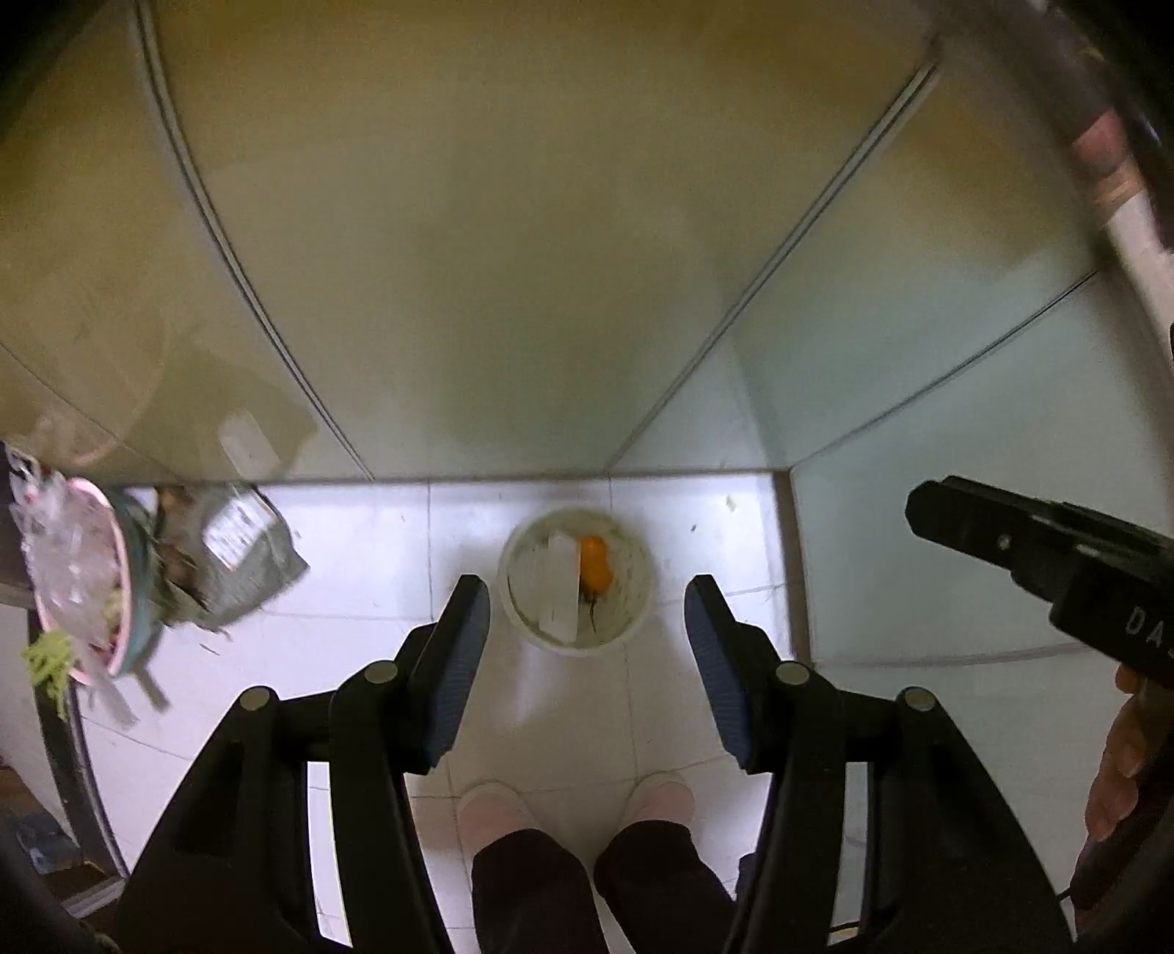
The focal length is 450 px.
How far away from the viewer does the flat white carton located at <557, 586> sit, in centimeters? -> I'd estimate 54.9 centimeters.
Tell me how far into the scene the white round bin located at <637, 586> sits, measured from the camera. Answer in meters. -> The depth is 0.532 meters.
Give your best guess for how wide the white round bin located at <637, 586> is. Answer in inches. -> The white round bin located at <637, 586>: about 7.3 inches.
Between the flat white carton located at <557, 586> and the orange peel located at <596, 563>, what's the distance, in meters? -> Approximately 0.057 meters.
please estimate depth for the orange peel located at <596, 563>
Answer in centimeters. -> Approximately 55.7 centimeters.
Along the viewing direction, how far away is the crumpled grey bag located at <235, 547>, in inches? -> 19.4 inches, roughly.
